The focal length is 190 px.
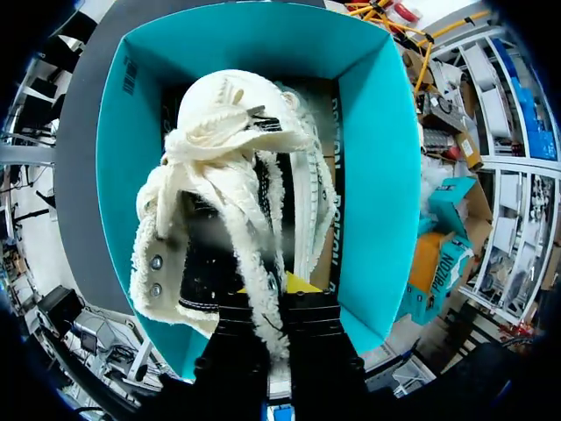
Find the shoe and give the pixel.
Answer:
[233, 201]

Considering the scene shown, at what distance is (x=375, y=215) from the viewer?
0.203m

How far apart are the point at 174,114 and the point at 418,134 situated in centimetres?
30.7

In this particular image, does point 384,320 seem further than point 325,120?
No

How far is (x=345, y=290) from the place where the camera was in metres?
0.268

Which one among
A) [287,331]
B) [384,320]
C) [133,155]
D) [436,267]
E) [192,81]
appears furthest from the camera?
[436,267]

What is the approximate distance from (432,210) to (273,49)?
1.382m

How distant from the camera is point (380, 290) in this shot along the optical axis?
0.194m

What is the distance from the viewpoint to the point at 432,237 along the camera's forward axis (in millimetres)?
905

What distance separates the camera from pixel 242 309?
0.073 meters

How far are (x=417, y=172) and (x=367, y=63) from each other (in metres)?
0.152

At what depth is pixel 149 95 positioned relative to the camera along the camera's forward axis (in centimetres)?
14.8

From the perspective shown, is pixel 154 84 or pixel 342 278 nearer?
pixel 154 84

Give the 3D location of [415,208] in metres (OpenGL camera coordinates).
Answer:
(0.130, 0.000, -0.148)

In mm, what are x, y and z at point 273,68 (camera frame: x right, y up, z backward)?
(-12, 202, -212)

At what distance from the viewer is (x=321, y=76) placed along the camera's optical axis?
0.238 meters

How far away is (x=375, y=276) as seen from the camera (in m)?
0.205

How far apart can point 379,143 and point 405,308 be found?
1.481m

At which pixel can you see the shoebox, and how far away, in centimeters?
[382,175], 18.7 centimeters
